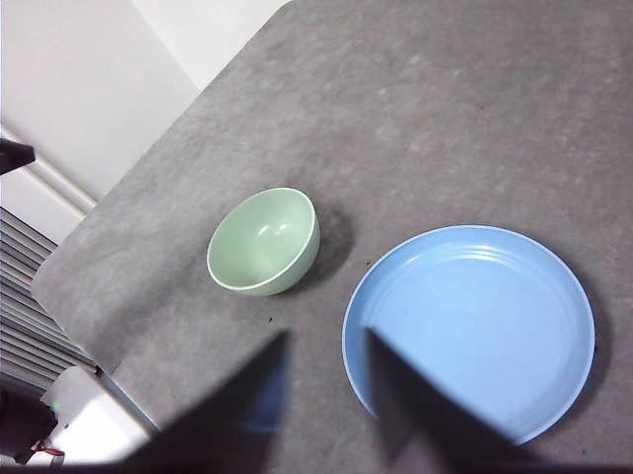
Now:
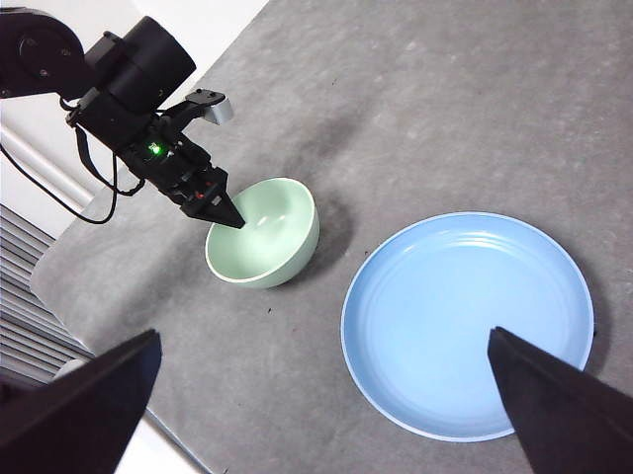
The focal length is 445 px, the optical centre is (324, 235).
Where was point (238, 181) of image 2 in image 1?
[241, 190]
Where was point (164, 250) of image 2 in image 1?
[166, 257]
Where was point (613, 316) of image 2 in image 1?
[614, 331]
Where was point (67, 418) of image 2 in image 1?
on the gripper
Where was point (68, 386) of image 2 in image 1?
on the gripper
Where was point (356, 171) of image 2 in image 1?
[359, 182]
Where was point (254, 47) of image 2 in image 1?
[259, 59]
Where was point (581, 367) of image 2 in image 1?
[581, 383]
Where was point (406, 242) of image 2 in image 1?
[408, 254]
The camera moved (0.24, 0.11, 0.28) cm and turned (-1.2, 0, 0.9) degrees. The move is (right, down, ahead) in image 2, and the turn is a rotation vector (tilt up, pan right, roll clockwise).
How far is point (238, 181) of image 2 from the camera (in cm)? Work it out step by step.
Same point in image 1: (241, 190)
Lens distortion: small
Without the rotation = (241, 190) rotated by (1.2, 0, -0.9) degrees = (240, 182)
Shift in x = 240 - 238 = 2 px, too small to triangulate
Estimated depth ~ 63.1 cm
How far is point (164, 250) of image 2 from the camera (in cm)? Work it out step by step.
Same point in image 1: (166, 257)
Lens distortion: small
Without the rotation = (166, 257) rotated by (1.2, 0, -0.9) degrees = (166, 250)
Shift in x = 166 - 164 = 2 px, too small to triangulate
Estimated depth ~ 61.4 cm
